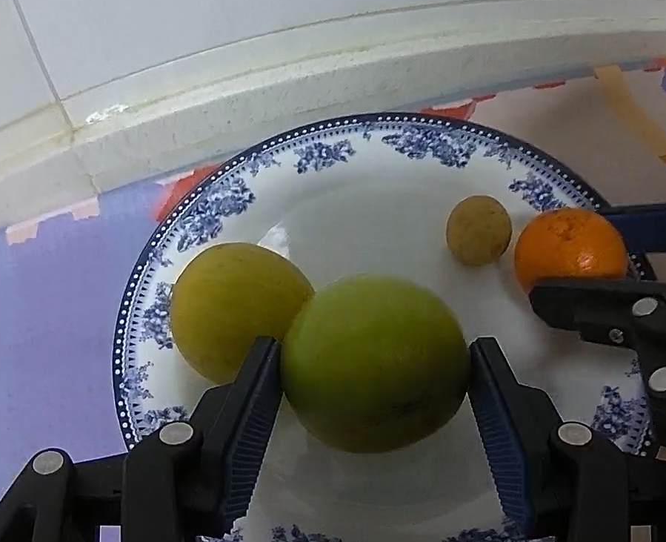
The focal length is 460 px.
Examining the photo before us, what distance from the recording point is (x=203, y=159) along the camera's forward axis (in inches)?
8.73

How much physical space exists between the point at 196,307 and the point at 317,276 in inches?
2.55

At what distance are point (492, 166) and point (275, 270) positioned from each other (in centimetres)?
12.1

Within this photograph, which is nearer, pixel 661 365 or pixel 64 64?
pixel 661 365

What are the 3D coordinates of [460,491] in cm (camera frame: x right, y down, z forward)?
(4.0, 7.3, 13.2)

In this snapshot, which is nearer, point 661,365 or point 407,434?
point 661,365

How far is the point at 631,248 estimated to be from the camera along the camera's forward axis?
142 millimetres

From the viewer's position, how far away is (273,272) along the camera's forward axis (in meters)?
0.141

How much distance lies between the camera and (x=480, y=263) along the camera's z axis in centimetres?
17.4

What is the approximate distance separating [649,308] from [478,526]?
0.275 ft

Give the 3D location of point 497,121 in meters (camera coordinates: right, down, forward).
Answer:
(0.089, -0.080, 0.226)

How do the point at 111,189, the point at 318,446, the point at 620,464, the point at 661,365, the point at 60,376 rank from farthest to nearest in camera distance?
the point at 111,189, the point at 60,376, the point at 318,446, the point at 661,365, the point at 620,464

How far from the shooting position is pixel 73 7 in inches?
5.95

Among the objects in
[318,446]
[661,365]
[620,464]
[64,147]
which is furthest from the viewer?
[64,147]

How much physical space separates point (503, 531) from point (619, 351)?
0.263 feet

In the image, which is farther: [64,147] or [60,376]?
[64,147]

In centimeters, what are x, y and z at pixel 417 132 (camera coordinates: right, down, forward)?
(4.2, -6.9, 21.7)

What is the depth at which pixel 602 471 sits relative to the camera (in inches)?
2.36

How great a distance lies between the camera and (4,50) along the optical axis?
0.151 metres

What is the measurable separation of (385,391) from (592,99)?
23.8cm

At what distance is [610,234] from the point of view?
133mm

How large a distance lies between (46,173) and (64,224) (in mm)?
28

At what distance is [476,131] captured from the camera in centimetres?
21.2
